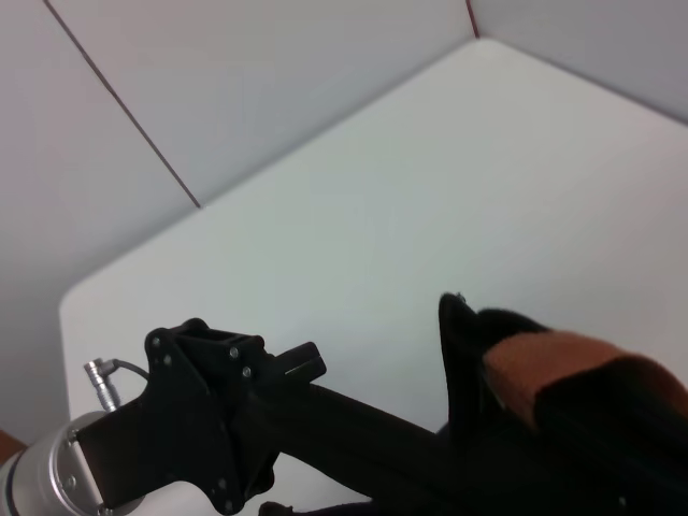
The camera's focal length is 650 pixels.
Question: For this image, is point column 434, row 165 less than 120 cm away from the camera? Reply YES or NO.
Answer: YES

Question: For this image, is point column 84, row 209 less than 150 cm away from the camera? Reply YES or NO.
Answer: YES

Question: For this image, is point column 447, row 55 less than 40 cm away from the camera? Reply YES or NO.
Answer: NO

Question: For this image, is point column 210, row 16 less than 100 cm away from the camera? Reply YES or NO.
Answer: YES

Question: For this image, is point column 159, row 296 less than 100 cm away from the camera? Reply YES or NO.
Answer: YES

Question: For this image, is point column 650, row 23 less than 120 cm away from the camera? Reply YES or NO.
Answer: YES

